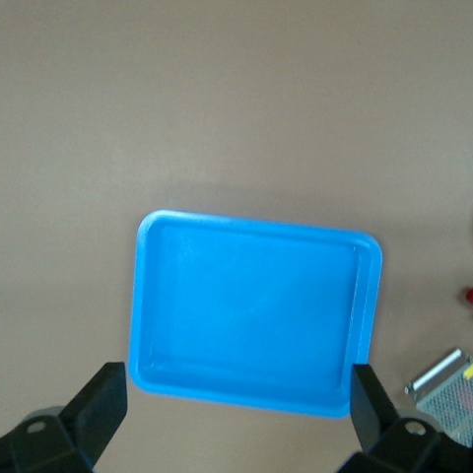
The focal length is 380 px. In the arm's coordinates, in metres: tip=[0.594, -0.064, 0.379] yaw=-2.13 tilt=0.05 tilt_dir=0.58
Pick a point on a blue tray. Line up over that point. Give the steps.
Blue tray: pixel (253, 312)
Spot straight below the gripper: (267, 266)
Error right in the image ≈ -0.021 m
Error up in the image ≈ -0.068 m
Image right, in the arm's axes = (cos(yaw), sin(yaw)) = (cos(-2.13), sin(-2.13)) = (-0.531, -0.848)
Image up, in the arm's axes = (-sin(yaw), cos(yaw)) = (0.848, -0.531)
Move = error right × image right + error up × image up = -0.021 × (-0.531, -0.848) + (-0.068) × (0.848, -0.531) = (-0.047, 0.054) m
New position = tip + move = (0.594, -0.064) + (-0.047, 0.054) = (0.547, -0.010) m
Length of the move = √((-0.047)² + 0.054²) = 0.072 m
Lined up to begin with (within 0.02 m)? 0.072 ≥ 0.02, so no
